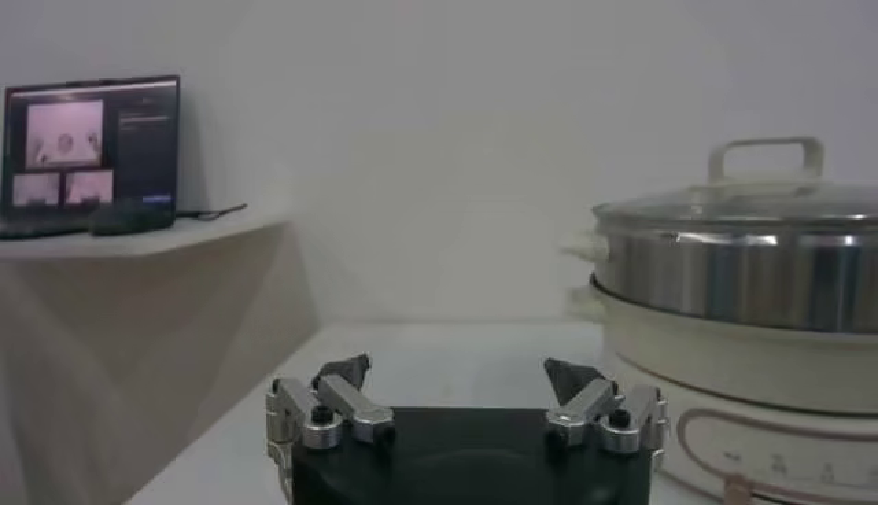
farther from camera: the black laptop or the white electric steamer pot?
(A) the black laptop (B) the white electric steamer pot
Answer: A
